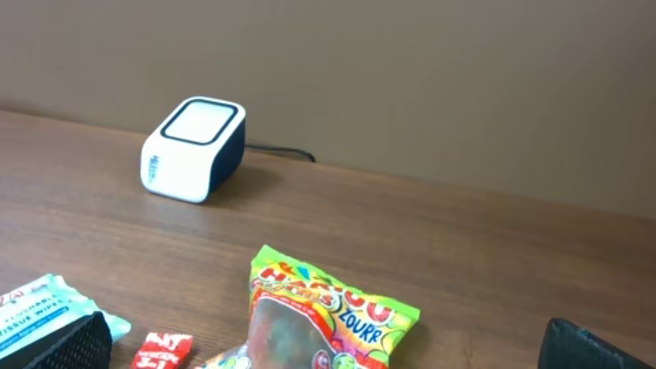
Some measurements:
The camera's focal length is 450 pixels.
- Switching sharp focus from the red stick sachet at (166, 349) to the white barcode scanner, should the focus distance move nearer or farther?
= farther
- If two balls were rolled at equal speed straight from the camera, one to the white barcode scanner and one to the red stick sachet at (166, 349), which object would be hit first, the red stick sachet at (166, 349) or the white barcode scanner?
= the red stick sachet
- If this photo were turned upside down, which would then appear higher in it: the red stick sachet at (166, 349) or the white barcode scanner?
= the red stick sachet
